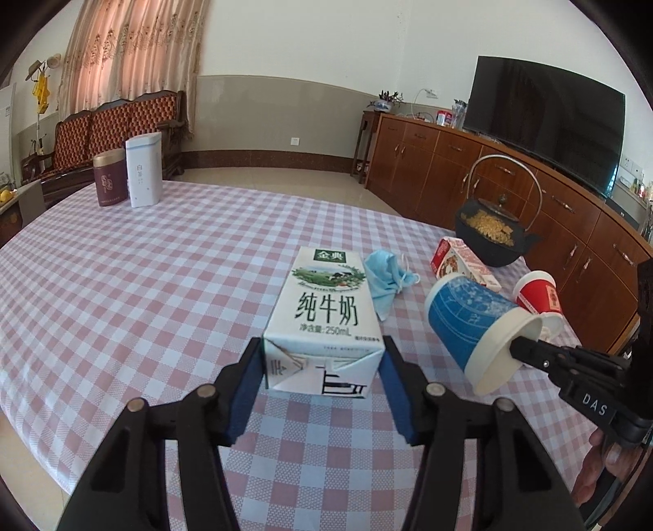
the milk carton @ <323, 342> est. width = 5.3 centimetres
which nearer the paper cup @ <477, 323> vs the dark kettle = the paper cup
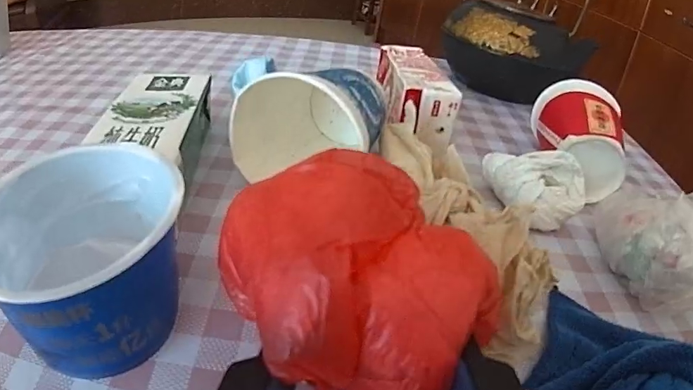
the red plastic bag est. width = 6.7 centimetres
which nearer the black iron kettle vs the beige cloth @ <448, 198> = the beige cloth
